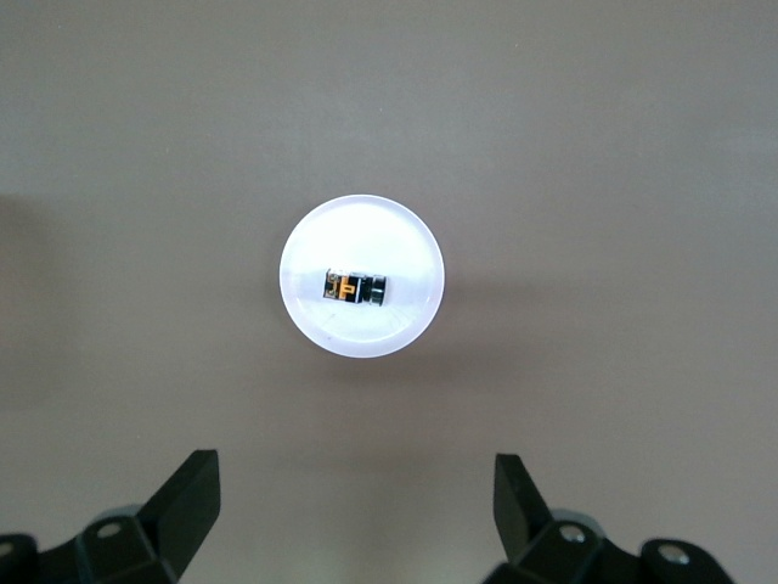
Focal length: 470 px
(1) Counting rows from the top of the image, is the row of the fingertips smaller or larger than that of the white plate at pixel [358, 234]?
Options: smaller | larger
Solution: larger
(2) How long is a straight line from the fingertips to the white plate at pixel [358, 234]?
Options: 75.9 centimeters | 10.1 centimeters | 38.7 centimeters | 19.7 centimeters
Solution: 38.7 centimeters
